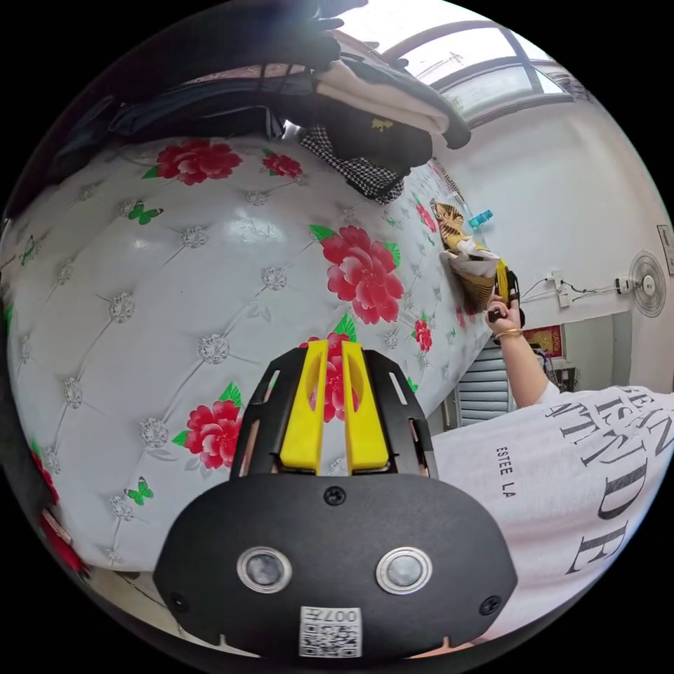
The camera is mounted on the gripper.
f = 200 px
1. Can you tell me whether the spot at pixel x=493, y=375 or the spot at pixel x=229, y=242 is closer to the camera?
The spot at pixel x=229, y=242
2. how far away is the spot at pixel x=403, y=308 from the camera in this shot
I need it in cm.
Roughly 35.4 centimeters
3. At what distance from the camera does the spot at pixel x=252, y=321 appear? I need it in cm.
Roughly 19.5 centimeters
